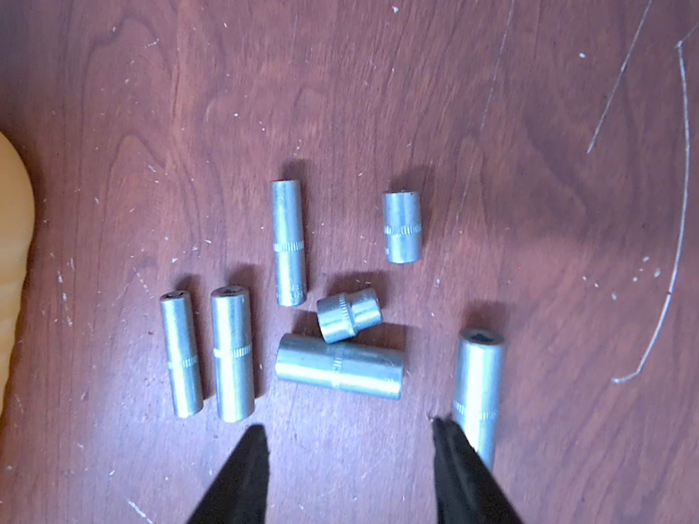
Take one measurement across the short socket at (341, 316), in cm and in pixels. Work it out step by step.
Physical size: about 2.3 cm
Edge pixels: (319, 323), (379, 306)
Apparent size = sqrt((379 - 319)^2 + (323 - 306)^2) = 62 px
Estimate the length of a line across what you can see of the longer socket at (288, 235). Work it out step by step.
Physical size: about 4.5 cm
Edge pixels: (285, 180), (292, 305)
Apparent size = sqrt((292 - 285)^2 + (305 - 180)^2) = 125 px
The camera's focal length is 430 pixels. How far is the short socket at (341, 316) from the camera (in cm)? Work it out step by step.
Depth = focal length * physical size / apparent size = 430 * 2.3 / 62 = 16.0 cm
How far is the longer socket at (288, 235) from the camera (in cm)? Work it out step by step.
Depth = focal length * physical size / apparent size = 430 * 4.5 / 125 = 15.5 cm
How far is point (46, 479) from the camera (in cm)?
20.1
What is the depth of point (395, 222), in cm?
15.3
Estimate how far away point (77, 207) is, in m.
0.187
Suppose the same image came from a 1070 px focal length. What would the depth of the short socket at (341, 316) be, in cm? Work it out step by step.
Depth = focal length * physical size / apparent size = 1070 * 2.3 / 62 = 39.7 cm
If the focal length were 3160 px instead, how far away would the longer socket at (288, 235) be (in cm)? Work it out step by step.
Depth = focal length * physical size / apparent size = 3160 * 4.5 / 125 = 113.8 cm
